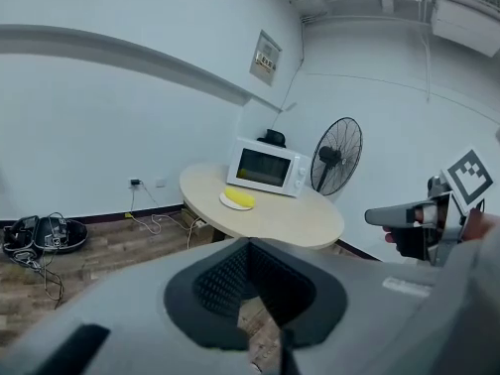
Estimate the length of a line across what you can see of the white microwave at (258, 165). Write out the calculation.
Physical size: about 41.5 cm
Edges: (231, 160), (305, 174)
Size in the image = sqrt((305 - 231)^2 + (174 - 160)^2) = 75 px
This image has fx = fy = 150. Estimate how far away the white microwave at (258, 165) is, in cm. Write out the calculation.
Distance from the camera = focal length * physical size / size in the image = 150 * 41.5 / 75 = 83.0 cm
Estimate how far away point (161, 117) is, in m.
1.153
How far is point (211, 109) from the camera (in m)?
1.466
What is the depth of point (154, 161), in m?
1.236
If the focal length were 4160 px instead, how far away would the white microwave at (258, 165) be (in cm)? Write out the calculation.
Distance from the camera = focal length * physical size / size in the image = 4160 * 41.5 / 75 = 2301.9 cm
